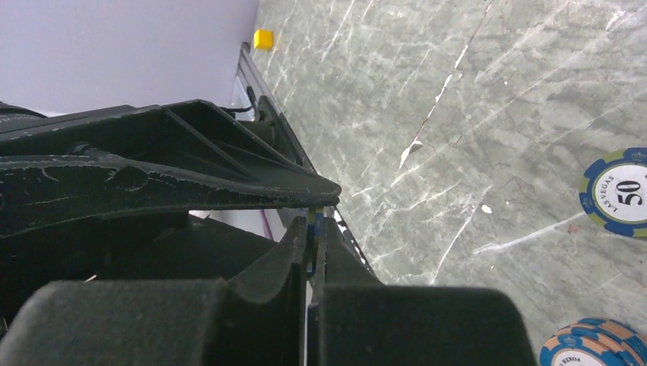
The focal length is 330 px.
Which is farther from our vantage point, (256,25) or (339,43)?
(256,25)

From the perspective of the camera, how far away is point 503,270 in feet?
0.69

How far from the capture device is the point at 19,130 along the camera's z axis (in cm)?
9.2

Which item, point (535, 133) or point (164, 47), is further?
point (164, 47)

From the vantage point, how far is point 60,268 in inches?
4.70

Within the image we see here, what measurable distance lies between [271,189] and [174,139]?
0.05m

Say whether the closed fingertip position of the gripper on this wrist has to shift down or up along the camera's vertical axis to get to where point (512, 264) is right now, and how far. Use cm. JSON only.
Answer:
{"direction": "down", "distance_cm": 3.4}

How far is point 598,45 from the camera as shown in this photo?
0.17 m

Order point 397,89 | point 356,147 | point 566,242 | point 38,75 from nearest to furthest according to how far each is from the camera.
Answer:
point 566,242, point 397,89, point 356,147, point 38,75

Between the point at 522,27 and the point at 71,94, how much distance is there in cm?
76.1

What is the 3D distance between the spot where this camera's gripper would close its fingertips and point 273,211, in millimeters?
420

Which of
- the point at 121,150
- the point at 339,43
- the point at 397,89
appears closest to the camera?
the point at 121,150

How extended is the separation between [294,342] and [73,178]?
7.9cm

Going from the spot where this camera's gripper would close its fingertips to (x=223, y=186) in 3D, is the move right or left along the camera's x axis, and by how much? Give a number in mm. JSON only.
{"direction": "left", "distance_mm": 32}

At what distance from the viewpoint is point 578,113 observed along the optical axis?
6.83 inches

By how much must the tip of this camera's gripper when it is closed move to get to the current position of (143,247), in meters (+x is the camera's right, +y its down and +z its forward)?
(-0.081, 0.012, 0.004)

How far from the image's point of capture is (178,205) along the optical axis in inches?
4.49

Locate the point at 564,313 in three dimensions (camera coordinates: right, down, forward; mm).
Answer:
(130, 72, 180)

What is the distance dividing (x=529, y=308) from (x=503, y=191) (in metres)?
0.07

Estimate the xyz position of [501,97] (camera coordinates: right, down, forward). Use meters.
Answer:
(0.110, -0.054, 0.211)

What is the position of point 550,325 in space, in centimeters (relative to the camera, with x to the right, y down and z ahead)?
(12.6, 8.2, 18.6)

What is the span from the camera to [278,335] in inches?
2.05

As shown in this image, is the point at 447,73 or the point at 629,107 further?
the point at 447,73

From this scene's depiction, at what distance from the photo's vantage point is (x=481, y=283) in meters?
0.23

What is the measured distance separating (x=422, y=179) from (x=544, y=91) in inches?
4.22

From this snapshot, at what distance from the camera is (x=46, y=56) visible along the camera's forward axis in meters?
0.58

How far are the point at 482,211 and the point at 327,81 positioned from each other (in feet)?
0.83
